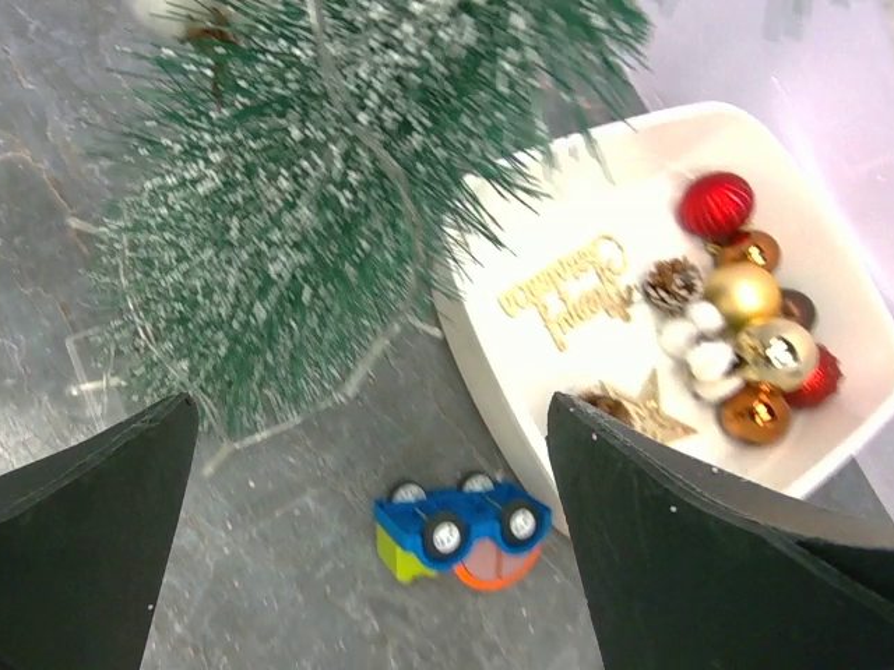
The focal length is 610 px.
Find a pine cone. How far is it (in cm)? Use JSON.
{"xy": [672, 286], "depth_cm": 46.7}
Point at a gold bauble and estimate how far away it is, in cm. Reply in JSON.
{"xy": [742, 292], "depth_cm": 47.1}
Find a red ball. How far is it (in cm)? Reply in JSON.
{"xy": [717, 198], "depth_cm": 50.1}
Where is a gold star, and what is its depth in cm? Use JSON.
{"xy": [647, 412], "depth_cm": 45.7}
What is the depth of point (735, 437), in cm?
47.3
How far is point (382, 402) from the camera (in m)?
0.395
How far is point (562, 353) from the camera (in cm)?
45.1
